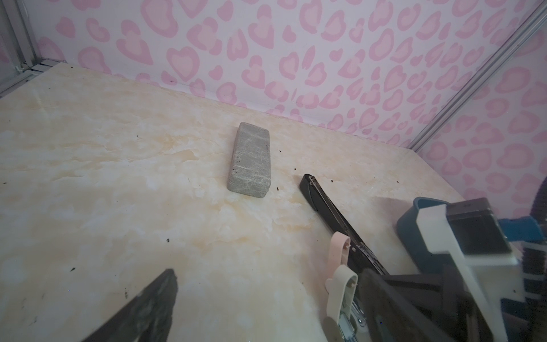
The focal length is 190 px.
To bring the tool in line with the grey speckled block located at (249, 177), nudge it left.
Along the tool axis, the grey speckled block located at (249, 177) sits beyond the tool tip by 7.9 inches.
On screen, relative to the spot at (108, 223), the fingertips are lower.
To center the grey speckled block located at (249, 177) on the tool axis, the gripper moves 0.9 inches left and 2.1 inches down.
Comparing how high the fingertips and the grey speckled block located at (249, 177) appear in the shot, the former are lower.
